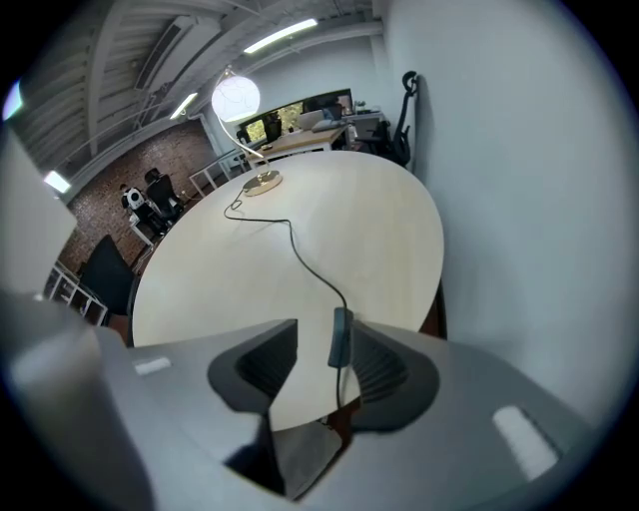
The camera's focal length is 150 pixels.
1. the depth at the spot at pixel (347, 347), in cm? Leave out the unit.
13.5
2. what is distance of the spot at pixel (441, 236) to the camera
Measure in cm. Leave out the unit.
21.0
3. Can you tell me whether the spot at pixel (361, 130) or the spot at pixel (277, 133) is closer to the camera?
spot at pixel (277, 133)
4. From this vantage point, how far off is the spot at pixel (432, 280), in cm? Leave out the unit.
16.9
